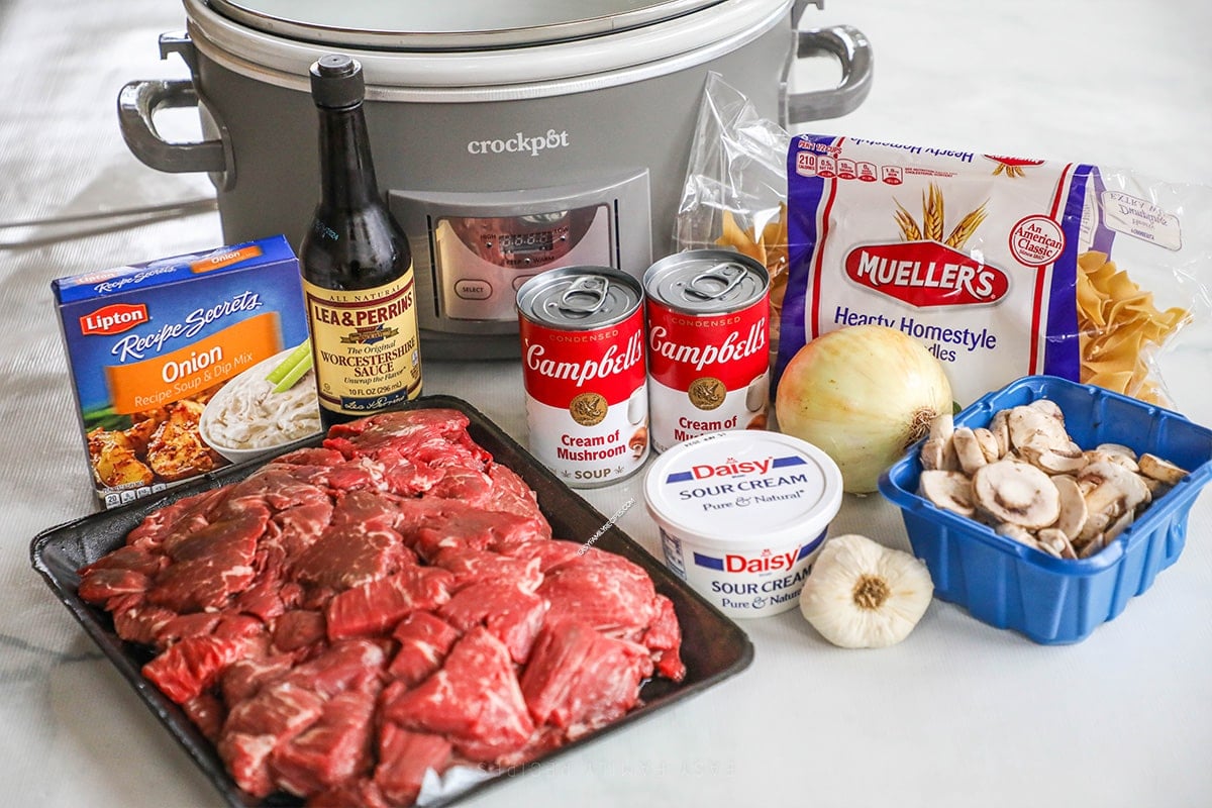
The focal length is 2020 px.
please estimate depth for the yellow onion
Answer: About 104 cm.
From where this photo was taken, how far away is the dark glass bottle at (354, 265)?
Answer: About 106 cm.
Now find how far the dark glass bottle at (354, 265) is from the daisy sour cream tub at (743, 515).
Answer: About 25 cm.
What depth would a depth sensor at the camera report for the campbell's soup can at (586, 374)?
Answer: About 104 cm.
